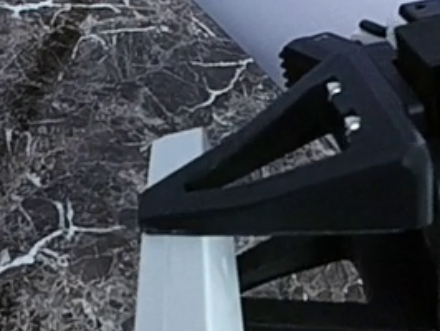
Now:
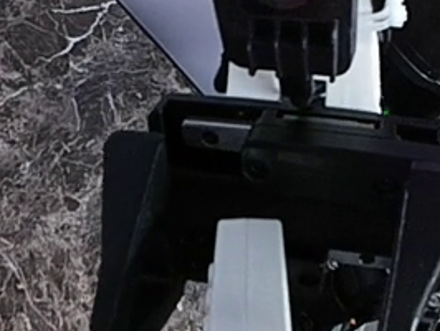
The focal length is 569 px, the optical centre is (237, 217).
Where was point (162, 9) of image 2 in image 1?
hidden
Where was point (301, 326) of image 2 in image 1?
out of view
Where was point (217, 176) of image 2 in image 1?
moved
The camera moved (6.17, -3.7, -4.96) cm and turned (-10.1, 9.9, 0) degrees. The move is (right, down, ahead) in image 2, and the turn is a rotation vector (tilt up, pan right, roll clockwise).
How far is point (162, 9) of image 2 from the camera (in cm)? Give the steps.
In image 1: hidden, so can't triangulate
Estimated depth ≈ 77.2 cm
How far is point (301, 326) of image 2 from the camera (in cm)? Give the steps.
In image 1: out of view, so can't triangulate
Estimated depth ≈ 64.8 cm
